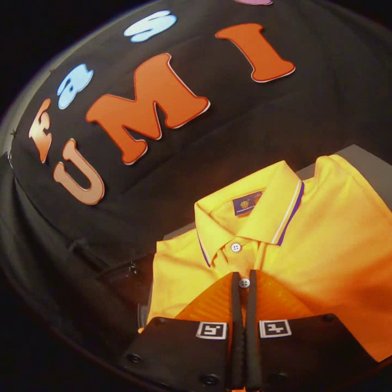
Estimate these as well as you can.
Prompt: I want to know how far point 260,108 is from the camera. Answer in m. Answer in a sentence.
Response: Looking through the camera, point 260,108 is about 0.491 m away.

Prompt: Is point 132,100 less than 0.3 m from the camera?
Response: No

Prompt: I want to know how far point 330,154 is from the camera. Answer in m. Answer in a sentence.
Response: Point 330,154 lies at roughly 0.546 m from the camera.

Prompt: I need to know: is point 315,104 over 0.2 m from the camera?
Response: Yes

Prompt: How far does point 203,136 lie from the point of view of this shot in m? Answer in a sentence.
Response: The z-distance from the camera to point 203,136 is 0.575 m.

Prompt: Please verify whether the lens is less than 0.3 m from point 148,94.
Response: No

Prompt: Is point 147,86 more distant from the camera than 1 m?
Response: No

